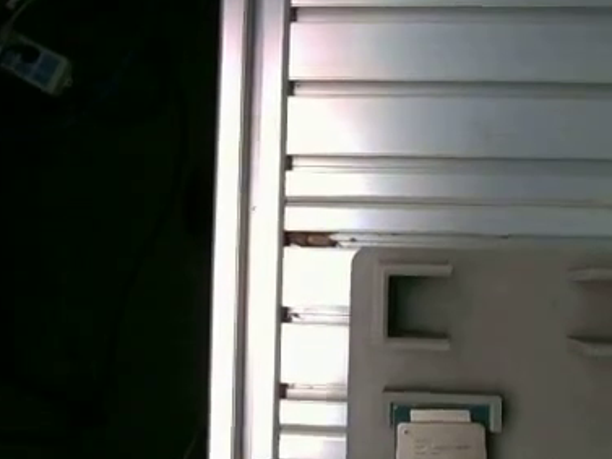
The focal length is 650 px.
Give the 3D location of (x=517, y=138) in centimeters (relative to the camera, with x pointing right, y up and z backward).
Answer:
(10.8, 4.6, -32.4)

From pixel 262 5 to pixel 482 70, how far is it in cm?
12.2

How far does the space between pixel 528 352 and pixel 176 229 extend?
954mm

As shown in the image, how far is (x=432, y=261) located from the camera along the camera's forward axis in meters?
0.322

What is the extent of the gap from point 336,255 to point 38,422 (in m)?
1.071

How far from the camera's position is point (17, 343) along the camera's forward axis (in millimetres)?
1222

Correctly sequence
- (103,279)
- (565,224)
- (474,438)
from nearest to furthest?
(474,438), (565,224), (103,279)

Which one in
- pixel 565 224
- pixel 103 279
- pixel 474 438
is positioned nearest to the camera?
pixel 474 438

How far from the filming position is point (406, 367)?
31.8 centimetres

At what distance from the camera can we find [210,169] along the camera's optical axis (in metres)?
1.195

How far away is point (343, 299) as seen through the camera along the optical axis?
332mm

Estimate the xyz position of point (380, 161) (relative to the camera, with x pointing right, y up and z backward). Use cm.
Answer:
(3.9, 3.5, -33.5)

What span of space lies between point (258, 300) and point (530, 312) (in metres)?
0.138

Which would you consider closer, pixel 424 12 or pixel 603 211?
pixel 603 211

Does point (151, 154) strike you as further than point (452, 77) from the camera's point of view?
Yes

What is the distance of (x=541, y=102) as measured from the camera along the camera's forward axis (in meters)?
0.323

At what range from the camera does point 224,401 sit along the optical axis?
335mm

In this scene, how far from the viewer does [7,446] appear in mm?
1215

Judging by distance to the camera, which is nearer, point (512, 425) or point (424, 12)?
point (512, 425)

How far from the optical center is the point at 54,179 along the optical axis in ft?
4.041

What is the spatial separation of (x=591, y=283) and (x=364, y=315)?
114 millimetres

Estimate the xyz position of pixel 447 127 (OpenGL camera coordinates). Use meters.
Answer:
(0.073, 0.053, -0.330)

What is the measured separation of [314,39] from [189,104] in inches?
35.45
